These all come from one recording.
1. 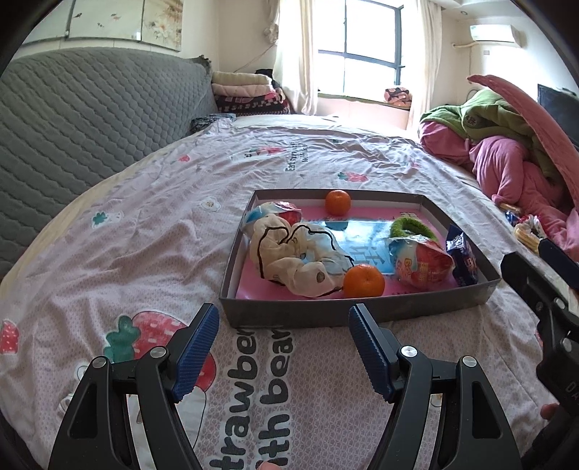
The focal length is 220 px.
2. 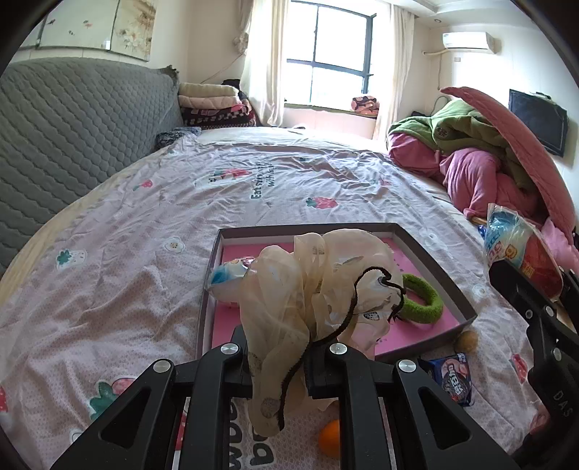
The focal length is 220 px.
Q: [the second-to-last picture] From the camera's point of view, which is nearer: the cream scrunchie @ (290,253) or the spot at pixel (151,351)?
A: The spot at pixel (151,351)
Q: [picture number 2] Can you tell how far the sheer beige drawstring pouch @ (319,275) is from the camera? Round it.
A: 8 cm
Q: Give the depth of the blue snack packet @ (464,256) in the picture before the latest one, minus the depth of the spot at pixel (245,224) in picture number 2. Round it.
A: -22 cm
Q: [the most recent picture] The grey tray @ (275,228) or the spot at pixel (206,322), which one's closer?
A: The spot at pixel (206,322)
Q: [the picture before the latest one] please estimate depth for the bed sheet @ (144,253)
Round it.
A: 25 cm
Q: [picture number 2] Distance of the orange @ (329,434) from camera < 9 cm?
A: Nope
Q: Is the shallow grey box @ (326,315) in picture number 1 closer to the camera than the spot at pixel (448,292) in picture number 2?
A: Yep
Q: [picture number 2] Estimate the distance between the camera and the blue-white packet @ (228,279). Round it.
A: 21 cm
